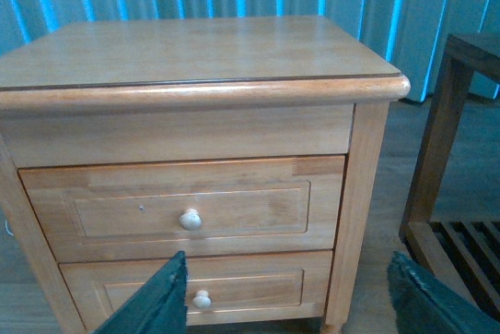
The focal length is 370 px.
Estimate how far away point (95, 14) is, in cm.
139.4
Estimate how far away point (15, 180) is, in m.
0.410
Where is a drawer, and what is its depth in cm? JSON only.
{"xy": [98, 212], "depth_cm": 43.8}
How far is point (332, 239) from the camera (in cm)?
48.6
